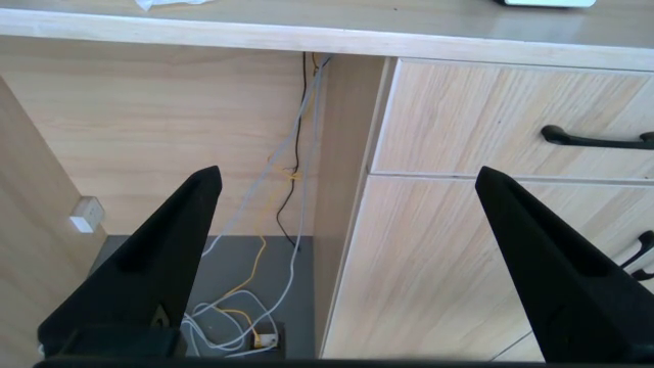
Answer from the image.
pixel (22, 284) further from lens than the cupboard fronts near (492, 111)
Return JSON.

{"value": true}

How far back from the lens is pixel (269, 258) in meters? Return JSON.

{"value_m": 1.167}

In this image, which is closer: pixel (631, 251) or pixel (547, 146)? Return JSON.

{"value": "pixel (547, 146)"}

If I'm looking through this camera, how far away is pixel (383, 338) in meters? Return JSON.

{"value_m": 0.712}

